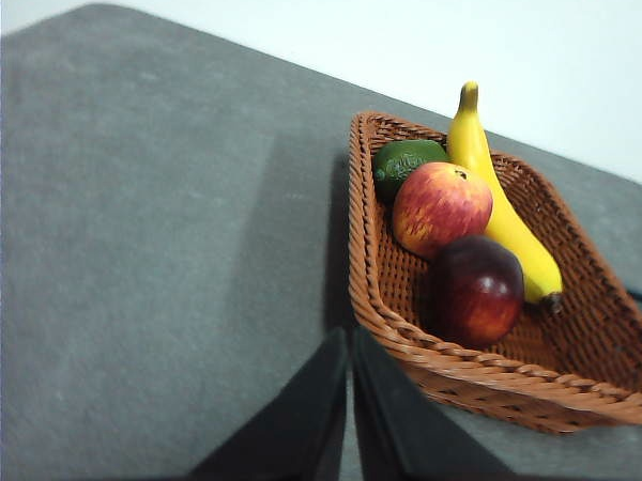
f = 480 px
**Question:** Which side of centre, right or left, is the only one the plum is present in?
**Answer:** Right

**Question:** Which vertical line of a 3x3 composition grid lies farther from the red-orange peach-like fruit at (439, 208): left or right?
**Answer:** Left

